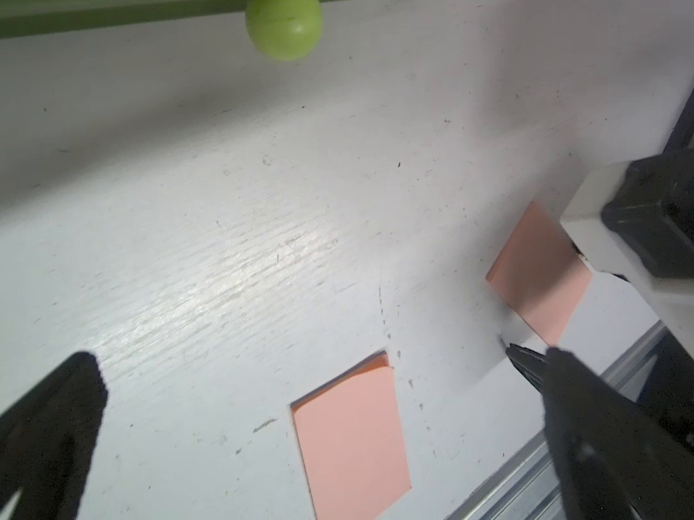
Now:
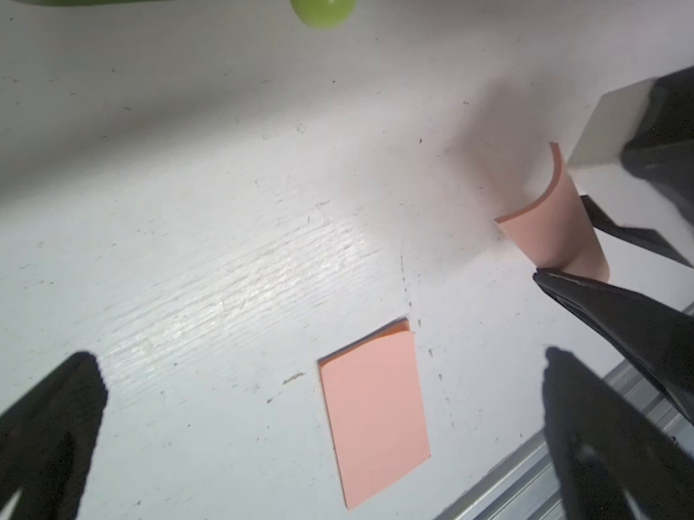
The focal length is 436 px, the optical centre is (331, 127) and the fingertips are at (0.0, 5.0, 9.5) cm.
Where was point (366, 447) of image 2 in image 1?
[344, 486]
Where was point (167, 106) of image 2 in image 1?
[112, 145]
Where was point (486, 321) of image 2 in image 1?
[468, 346]
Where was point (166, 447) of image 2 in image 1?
[124, 512]
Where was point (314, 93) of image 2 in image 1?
[280, 121]
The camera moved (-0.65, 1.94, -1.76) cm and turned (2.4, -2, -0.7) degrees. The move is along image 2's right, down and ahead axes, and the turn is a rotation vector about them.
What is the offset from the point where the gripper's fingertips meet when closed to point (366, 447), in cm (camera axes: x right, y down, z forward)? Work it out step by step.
Match in image 1: (344, 486)
Lens distortion: small
Corrected for the turn = (344, 486) rotated by (-2.4, 2, 0.7) degrees = (355, 519)
Disparity in y = 519 − 447 = 72 px
Pixels from centre = 519 − 127 = 392 px
Depth = (focal length × move down − pixels from centre × move ahead) ÷ disparity = (436 × 1.94 − 392 × (-1.76)) ÷ 72 = (845.84 − (-689.92)) ÷ 72 = 1535.76 ÷ 72 = 21.3 cm
Right of the camera ≈ 1.7 cm
Down from the camera ≈ 14.6 cm
From the fingertips = (right, down, depth) − fingertips = (1.7, 14.6, 21.3) − (0.0, 5.0, 9.5) = (1.7, 9.6, 11.8) cm
Would the fingertips close on that exact spot? no
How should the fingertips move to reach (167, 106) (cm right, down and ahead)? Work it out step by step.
Match in image 1: (112, 145)
Lens distortion: small
Corrected for the turn = (112, 145) rotated by (-2.4, 2, 0.7) degrees = (130, 160)
Disparity in y = 160 − 106 = 54 px
Pixels from centre = 160 − 127 = 33 px
Depth = (focal length × move down − pixels from centre × move ahead) ÷ disparity = (436 × 1.94 − 33 × (-1.76)) ÷ 54 = (845.84 − (-58.08)) ÷ 54 = 903.92 ÷ 54 = 16.7 cm
Right of the camera = (x − centre x) × depth ÷ focal length = (167 − 331) × 16.7 ÷ 436 = -6.3 cm
Down from the camera = (y − centre y) × depth ÷ focal length = (106 − 127) × 16.7 ÷ 436 = -0.8 cm
From the fingertips = (right, down, depth) − fingertips = (-6.3, -0.8, 16.7) − (0.0, 5.0, 9.5) = (-6.3, -5.8, 7.2) cm
Would the fingertips close on that exact spot? no
